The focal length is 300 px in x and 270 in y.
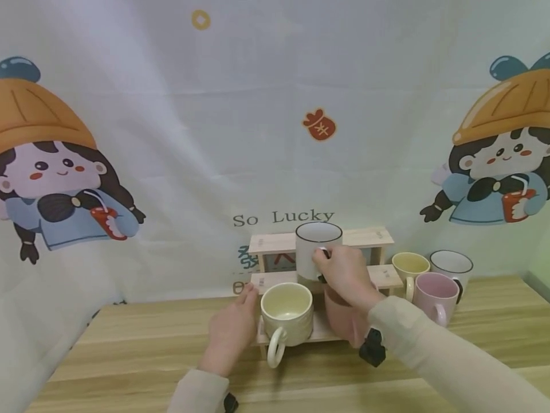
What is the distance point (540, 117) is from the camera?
483 mm

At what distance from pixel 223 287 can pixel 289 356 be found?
0.24 meters

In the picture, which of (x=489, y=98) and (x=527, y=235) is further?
(x=527, y=235)

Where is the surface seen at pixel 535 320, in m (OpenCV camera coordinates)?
(0.516, 0.252, 0.543)

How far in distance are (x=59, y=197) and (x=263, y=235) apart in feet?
1.30

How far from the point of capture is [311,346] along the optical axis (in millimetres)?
551

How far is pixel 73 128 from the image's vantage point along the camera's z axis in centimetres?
52.6

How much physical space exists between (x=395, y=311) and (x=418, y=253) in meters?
0.36

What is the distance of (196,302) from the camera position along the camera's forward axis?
0.73 meters

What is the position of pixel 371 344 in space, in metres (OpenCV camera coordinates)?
(0.123, 0.195, 0.367)

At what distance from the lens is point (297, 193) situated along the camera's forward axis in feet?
1.96

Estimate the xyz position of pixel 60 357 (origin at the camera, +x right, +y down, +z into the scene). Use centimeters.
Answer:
(-40.6, 32.2, 60.7)

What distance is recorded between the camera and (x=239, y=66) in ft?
1.54

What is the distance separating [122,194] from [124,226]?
0.08 metres

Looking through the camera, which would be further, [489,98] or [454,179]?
[454,179]

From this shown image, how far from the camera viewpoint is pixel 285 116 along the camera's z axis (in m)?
0.52

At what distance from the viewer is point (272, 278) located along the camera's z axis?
0.60 meters

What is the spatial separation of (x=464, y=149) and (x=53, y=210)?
78.2cm

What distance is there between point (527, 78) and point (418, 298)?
468 mm

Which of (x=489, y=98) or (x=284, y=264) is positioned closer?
(x=489, y=98)

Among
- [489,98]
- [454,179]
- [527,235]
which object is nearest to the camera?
[489,98]

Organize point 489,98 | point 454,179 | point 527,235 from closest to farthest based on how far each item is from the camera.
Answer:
1. point 489,98
2. point 454,179
3. point 527,235

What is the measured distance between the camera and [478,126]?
49.2 cm
